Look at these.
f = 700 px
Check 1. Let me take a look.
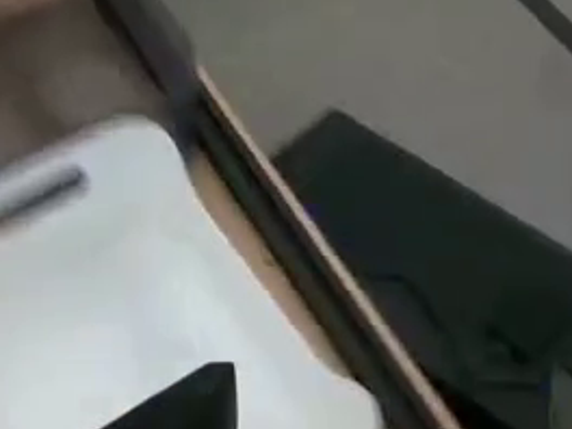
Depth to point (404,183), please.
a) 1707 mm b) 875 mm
b

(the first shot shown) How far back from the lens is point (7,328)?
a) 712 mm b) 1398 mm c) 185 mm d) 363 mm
d

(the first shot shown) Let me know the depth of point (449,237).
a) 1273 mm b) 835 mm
b

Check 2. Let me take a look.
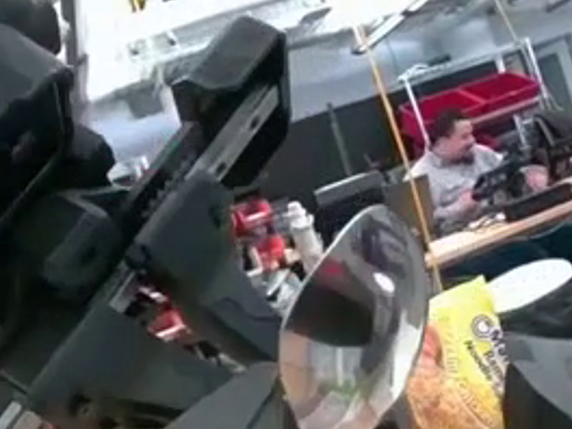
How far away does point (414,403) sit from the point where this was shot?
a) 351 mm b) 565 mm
b

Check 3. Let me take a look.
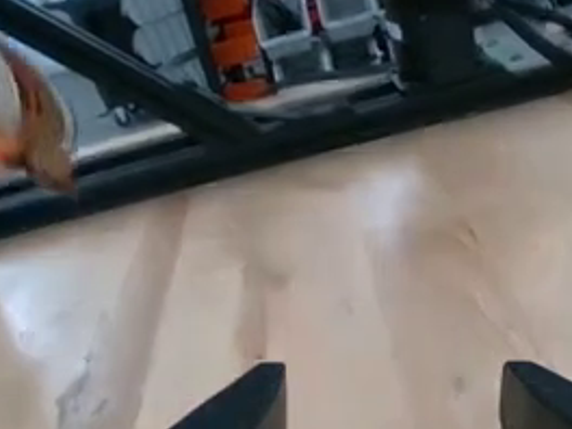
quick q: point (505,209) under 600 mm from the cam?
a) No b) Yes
b

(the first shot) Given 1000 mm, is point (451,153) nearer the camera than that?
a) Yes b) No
b

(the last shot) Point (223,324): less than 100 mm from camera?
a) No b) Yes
a

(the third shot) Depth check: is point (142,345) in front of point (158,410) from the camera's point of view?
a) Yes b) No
b

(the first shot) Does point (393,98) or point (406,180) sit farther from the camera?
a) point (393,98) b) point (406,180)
a

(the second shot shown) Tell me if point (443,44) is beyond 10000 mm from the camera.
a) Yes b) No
b

